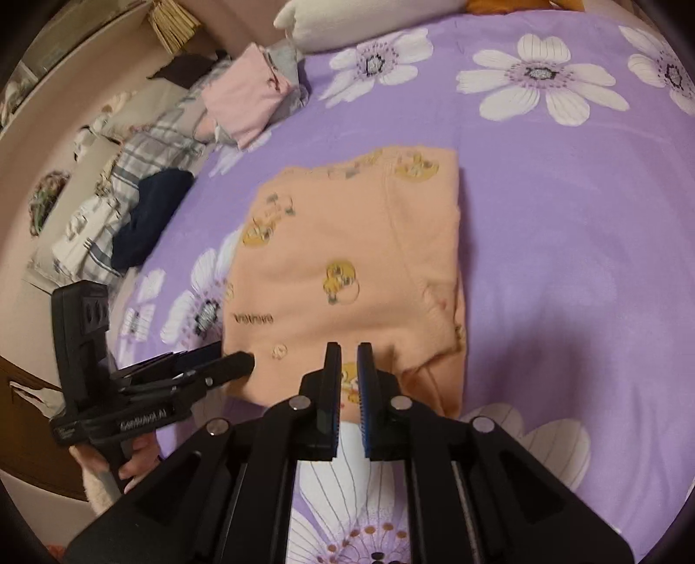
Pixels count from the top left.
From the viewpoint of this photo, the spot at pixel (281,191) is 205 millimetres away.
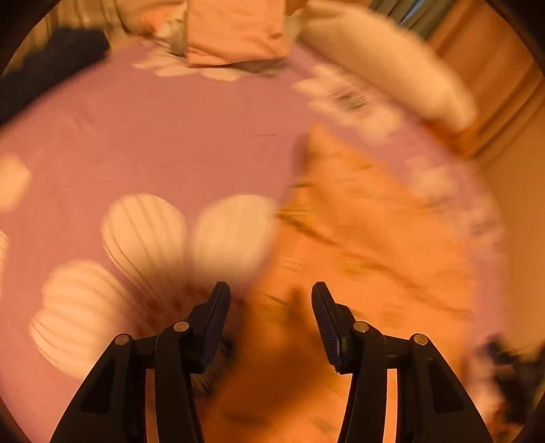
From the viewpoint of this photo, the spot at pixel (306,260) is 165 millimetres away.
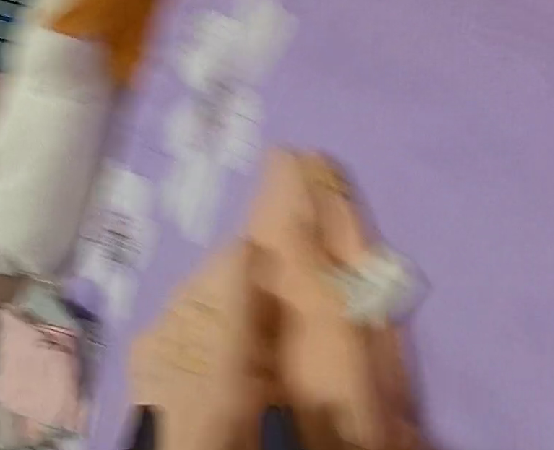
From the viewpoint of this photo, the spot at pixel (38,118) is 521 millimetres away.
